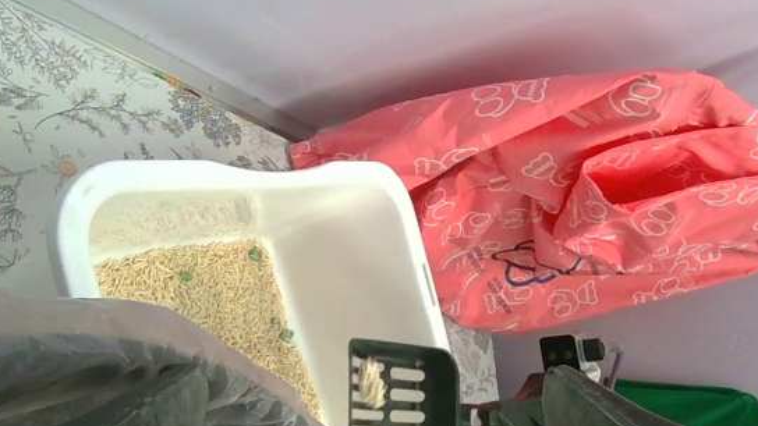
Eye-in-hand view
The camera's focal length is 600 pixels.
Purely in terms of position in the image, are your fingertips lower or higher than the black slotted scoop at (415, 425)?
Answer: Higher.
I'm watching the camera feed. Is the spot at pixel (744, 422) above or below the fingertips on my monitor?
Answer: Below.
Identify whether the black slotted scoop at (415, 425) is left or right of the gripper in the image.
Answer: Right.
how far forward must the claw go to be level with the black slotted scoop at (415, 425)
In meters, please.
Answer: Approximately 0.122 m.
